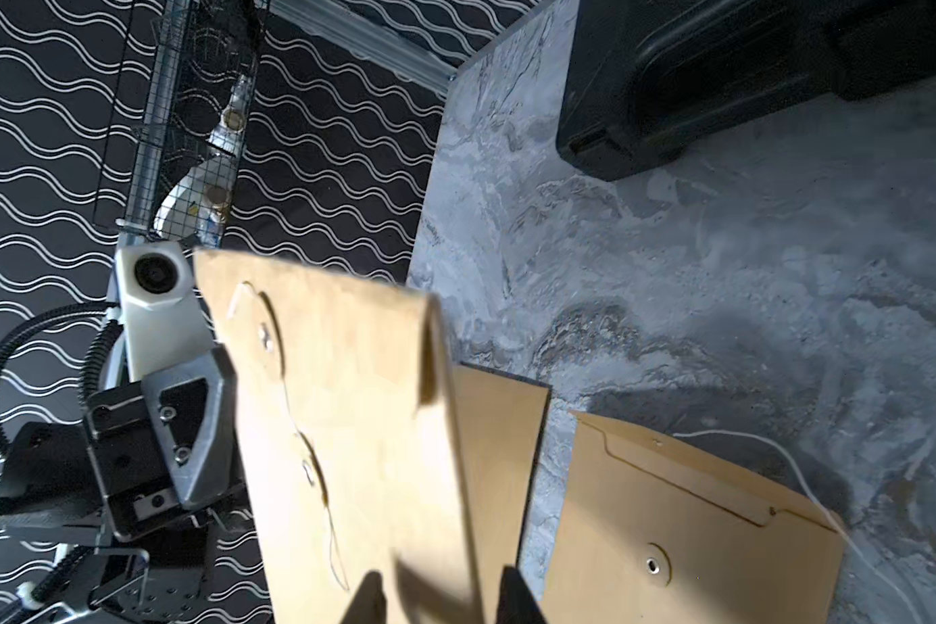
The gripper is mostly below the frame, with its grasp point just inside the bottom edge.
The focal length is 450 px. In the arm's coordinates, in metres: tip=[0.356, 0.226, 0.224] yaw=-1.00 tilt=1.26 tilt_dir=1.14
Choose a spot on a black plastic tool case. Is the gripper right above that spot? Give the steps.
Black plastic tool case: pixel (717, 30)
Where the gripper would land: (445, 597)
Gap right in the image ≈ 0.037 m
Gap up in the image ≈ 0.260 m
Image right, in the arm's axes = (cos(yaw), sin(yaw)) = (cos(-1.00), sin(-1.00)) = (0.540, -0.841)
Image up, in the arm's axes = (-sin(yaw), cos(yaw)) = (0.841, 0.540)
Move = gap right × image right + gap up × image up = 0.037 × (0.540, -0.841) + 0.260 × (0.841, 0.540) = (0.239, 0.109) m
Target = tip + move = (0.356, 0.226) + (0.239, 0.109) = (0.595, 0.335) m
Length of the move = √(0.239² + 0.109²) = 0.263 m
Lined up (within 0.02 m)? 0.263 ≥ 0.02, so no
